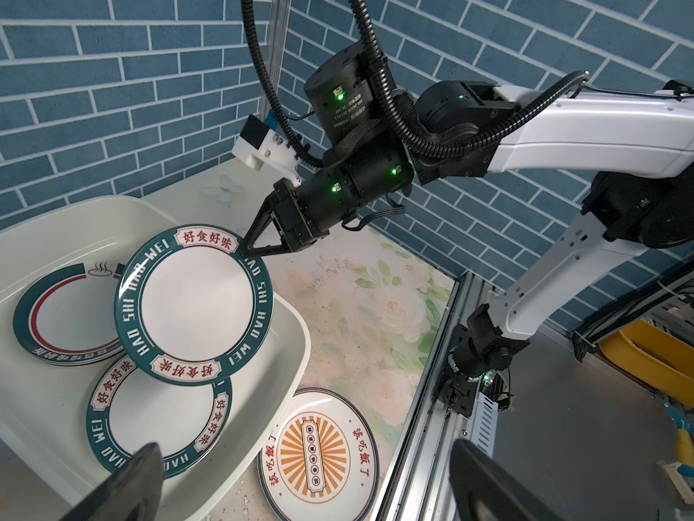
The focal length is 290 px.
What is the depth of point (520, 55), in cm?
54.8
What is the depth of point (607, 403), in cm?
65.4
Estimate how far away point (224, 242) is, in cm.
35.0
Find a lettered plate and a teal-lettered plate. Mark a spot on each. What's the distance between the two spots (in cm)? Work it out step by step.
Lettered plate: at (192, 306), depth ~ 33.3 cm
Teal-lettered plate: at (140, 411), depth ~ 39.7 cm
Difference across the image ~ 16.6 cm
Depth difference = 39.7 - 33.3 = 6.4 cm
Distance = sqrt(difference across the image**2 + depth difference**2) = sqrt(16.6**2 + 6.4**2) = 17.8 cm
